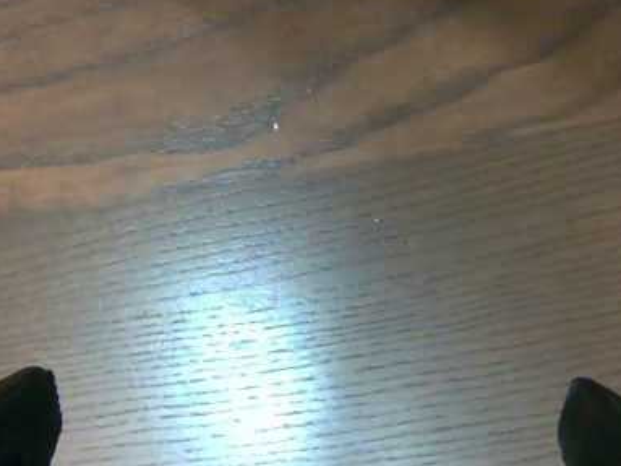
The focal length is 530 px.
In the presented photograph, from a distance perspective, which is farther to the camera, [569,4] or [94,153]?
[94,153]

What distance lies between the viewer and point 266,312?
0.20 metres

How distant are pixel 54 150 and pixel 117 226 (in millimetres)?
35

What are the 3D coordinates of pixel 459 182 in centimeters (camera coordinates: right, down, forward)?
(5.1, -1.7, 18.2)

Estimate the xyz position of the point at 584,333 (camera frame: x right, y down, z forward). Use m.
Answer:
(0.101, 0.037, 0.195)

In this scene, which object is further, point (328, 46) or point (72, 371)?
point (72, 371)

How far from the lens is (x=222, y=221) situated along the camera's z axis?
193 mm

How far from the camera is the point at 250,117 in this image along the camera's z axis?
0.18 m

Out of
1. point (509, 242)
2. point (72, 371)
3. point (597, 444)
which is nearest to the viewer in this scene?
point (597, 444)

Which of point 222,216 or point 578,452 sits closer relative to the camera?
point 578,452

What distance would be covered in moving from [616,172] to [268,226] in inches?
4.75

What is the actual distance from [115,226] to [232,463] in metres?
0.11

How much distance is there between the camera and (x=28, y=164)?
19.1 cm

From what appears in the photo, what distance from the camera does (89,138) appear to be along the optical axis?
0.19 metres

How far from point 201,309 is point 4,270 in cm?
8.0

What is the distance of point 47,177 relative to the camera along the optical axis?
192mm

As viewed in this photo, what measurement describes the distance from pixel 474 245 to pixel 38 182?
0.16 m

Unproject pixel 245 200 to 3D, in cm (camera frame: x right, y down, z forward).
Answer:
(-2.3, -1.2, 18.9)

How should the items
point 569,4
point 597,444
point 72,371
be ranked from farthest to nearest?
point 72,371 > point 569,4 > point 597,444

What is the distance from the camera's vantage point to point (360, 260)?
193 mm

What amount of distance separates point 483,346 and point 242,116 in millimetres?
123

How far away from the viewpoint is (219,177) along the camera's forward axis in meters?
0.19

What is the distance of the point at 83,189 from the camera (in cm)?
19.3
